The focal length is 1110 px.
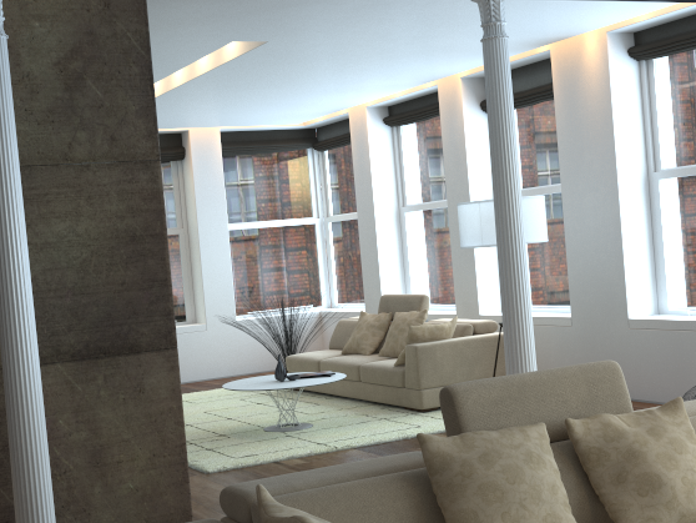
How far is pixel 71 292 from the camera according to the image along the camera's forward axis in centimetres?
558

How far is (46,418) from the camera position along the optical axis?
18.1 ft

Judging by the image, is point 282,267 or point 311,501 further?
point 282,267

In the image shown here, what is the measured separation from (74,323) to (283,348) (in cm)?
679

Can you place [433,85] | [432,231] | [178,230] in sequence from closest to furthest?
[433,85], [432,231], [178,230]

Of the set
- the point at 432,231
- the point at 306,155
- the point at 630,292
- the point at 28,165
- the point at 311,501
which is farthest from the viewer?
the point at 306,155

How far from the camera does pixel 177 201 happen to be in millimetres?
13414

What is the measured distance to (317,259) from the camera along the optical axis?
14.3 metres

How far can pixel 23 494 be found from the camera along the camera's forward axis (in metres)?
5.15

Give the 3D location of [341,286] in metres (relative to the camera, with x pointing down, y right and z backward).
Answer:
(0.32, -0.09, -14.09)

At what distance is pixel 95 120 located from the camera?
18.6ft

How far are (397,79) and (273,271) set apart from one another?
4099mm

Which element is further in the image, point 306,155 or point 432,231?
point 306,155

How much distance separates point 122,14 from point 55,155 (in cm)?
84

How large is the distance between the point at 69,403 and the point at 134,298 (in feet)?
2.09

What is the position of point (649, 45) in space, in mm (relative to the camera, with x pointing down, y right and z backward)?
(-1716, 2390, -9041)

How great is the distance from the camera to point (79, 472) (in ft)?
18.3

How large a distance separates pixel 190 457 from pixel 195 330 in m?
5.15

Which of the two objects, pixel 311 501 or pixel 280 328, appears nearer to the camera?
pixel 311 501

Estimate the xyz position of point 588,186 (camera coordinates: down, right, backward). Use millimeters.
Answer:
(-626, 2007, -9464)

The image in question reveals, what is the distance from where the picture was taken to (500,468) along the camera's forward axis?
3.66 metres

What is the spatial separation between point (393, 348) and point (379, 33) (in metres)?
3.27

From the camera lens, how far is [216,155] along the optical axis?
43.6ft
